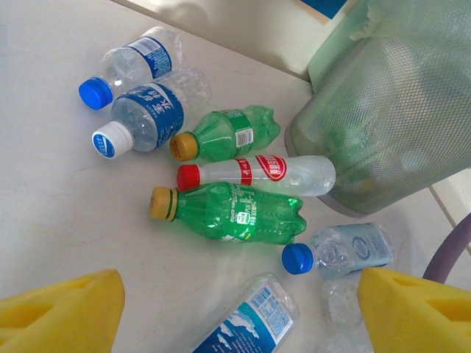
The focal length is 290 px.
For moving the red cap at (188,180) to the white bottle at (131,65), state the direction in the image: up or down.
up
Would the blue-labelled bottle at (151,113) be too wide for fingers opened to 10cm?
no
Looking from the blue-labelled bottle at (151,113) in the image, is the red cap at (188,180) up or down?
down
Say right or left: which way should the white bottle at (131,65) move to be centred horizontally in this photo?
right
